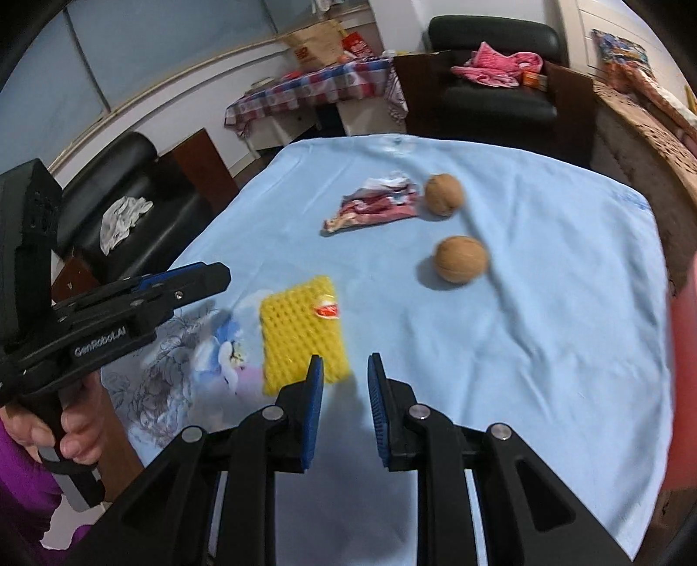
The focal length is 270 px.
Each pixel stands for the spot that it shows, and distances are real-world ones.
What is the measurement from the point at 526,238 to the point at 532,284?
47 millimetres

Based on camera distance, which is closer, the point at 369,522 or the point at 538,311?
the point at 369,522

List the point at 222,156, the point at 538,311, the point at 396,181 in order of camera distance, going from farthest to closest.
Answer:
1. the point at 222,156
2. the point at 396,181
3. the point at 538,311

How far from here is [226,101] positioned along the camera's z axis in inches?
57.43

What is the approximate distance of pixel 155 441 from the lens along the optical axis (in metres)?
0.15

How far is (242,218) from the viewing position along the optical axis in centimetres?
30.7

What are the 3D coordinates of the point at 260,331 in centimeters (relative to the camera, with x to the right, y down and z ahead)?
(-6.6, 2.8, 19.6)

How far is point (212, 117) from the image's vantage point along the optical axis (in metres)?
1.44

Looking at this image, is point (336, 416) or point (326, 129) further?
point (326, 129)

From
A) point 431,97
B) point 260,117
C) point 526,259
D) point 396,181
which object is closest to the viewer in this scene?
point 526,259

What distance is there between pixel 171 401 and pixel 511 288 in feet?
0.90

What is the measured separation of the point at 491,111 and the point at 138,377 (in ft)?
4.44

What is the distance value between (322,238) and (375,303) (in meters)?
0.09

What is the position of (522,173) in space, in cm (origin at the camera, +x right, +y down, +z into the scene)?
(18.3, -12.7, 21.3)

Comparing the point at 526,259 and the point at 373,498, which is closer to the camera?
the point at 373,498

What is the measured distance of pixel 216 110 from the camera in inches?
56.59

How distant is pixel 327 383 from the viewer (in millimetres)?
158

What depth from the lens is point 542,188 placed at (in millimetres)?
197

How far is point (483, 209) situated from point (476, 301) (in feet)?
0.32

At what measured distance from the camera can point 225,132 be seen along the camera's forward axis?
1586mm

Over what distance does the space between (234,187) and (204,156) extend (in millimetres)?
211

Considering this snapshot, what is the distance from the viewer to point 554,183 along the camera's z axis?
194 mm

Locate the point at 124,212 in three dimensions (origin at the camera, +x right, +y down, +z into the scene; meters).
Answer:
(-1.056, -0.395, 0.898)
